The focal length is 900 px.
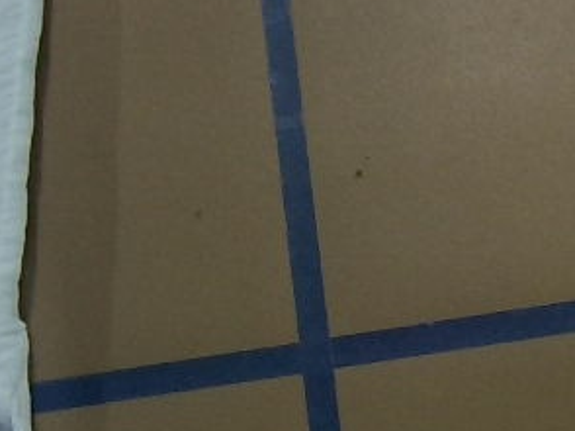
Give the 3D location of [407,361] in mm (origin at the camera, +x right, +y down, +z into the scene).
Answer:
(37, 46, 280)

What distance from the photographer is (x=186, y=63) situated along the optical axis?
1.052 ft

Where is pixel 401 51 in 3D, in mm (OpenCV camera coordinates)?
(38, -55, 307)

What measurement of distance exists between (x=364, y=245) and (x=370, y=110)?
46mm

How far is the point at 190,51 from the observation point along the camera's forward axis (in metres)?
0.321

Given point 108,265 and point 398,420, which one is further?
point 108,265

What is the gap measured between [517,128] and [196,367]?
129mm

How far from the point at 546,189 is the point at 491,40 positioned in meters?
0.054

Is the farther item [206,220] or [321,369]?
[206,220]

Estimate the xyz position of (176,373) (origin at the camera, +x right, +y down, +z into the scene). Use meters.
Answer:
(-0.035, 0.050, 0.294)

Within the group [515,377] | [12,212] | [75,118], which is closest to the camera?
[515,377]

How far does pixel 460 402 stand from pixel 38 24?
0.187m

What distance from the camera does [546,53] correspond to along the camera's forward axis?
0.973 feet

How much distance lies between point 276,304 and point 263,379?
2.4 centimetres

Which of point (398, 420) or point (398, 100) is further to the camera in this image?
point (398, 100)

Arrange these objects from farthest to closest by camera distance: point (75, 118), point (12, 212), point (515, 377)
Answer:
1. point (75, 118)
2. point (12, 212)
3. point (515, 377)

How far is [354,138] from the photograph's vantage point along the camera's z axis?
0.992 feet

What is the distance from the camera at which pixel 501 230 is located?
28.5cm

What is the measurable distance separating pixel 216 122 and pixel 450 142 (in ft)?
0.259

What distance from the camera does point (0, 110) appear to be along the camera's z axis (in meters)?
0.312

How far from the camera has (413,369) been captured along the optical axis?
10.98 inches

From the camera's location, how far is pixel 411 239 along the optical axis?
290 millimetres

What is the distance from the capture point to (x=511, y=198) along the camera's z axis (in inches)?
11.28
